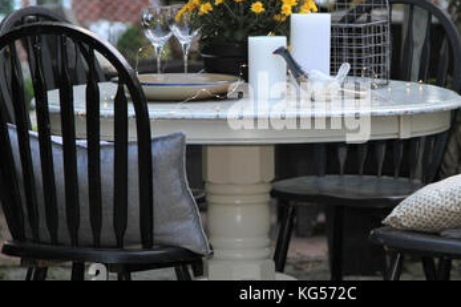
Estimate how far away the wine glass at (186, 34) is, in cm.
477.0
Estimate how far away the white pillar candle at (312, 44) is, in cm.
455.5
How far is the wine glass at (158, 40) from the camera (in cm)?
473.4
